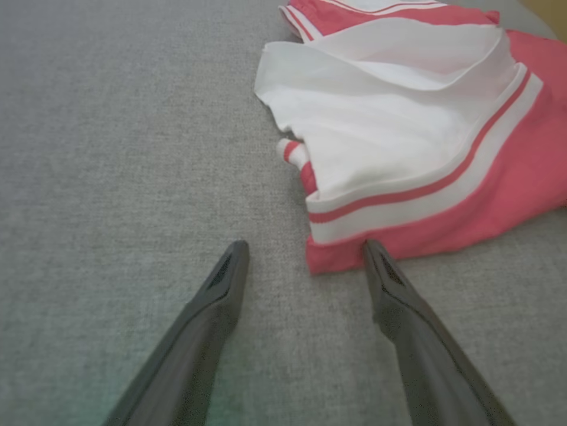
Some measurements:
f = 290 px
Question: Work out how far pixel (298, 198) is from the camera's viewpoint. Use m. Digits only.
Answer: 0.12

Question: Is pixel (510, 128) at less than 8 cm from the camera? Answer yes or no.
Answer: No.

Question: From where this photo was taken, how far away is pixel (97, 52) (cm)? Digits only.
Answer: 17

